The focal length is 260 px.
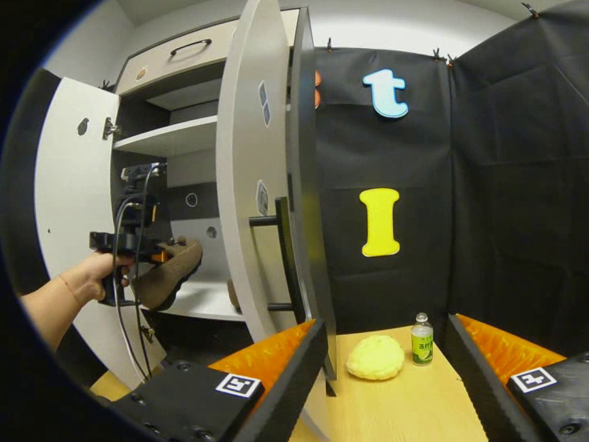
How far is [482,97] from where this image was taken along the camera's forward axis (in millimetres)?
681

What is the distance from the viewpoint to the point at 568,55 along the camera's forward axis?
0.770 feet

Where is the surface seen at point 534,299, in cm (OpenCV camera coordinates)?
(71.1, 30.8, 50.6)

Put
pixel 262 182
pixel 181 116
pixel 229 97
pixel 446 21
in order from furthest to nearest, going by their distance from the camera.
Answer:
pixel 446 21 > pixel 181 116 > pixel 262 182 > pixel 229 97

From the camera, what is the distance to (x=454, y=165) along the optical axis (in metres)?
0.93

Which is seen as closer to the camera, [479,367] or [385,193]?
[479,367]

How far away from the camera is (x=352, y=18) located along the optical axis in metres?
0.96

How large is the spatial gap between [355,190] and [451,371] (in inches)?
33.11

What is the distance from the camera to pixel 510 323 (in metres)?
0.60

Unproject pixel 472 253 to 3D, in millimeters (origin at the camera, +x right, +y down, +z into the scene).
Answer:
(704, 164, 847)

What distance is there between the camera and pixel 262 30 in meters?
0.23

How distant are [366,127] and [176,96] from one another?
2.487 feet

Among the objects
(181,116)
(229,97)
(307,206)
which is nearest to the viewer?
(229,97)

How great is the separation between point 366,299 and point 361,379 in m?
0.49

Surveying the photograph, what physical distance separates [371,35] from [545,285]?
1.47 meters

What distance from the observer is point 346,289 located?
1.07m

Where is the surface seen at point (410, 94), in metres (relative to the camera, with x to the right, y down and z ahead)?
(0.477, -0.655, 0.937)

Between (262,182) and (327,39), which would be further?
(327,39)

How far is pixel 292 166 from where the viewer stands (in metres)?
0.43

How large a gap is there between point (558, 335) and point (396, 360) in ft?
1.71

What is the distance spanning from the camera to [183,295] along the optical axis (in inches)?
26.13

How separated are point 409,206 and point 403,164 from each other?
20.8 centimetres

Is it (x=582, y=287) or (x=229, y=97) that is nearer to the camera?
(x=229, y=97)
